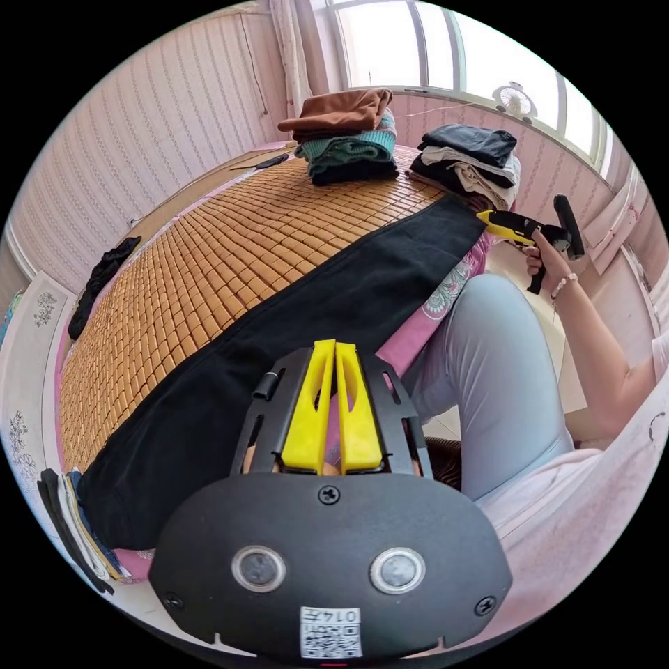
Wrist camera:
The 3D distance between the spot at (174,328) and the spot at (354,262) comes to 0.409 meters.
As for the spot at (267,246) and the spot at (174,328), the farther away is the spot at (267,246).
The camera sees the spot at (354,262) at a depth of 0.329 meters.
